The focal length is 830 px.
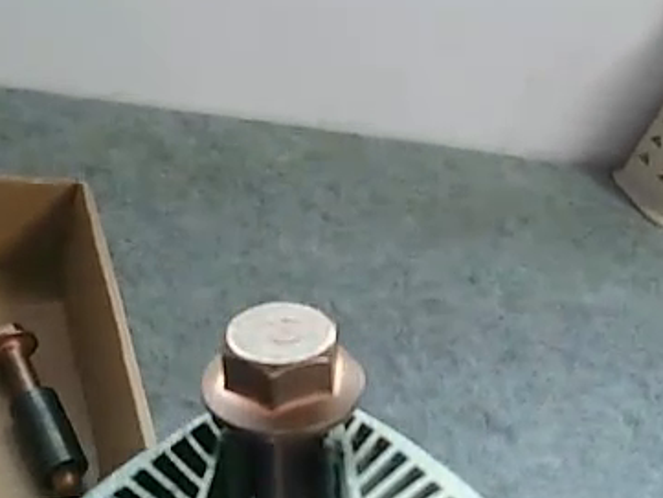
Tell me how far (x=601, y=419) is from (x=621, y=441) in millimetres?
15

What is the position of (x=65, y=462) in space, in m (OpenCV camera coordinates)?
(-0.090, 0.072, 0.274)

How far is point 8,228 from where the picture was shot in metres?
0.34

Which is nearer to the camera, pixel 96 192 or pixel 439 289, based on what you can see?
pixel 96 192

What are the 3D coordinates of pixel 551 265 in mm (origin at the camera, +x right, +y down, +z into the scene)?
(140, 11, 538)

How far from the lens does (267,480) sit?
11.8 centimetres

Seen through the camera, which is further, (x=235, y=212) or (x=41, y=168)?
(x=235, y=212)

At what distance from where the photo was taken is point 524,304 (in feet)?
1.61

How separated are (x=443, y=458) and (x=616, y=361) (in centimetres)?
16.1

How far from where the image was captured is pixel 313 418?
4.48 inches

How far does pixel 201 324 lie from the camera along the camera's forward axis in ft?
1.23

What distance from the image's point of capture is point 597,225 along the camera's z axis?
1.987ft

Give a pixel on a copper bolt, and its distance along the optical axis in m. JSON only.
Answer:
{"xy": [283, 467], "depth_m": 0.116}

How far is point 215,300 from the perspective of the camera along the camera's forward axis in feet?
1.28

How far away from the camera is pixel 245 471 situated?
4.71 inches

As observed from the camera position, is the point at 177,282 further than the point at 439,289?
No

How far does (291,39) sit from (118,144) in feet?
0.41

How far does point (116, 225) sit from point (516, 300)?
23.4 centimetres
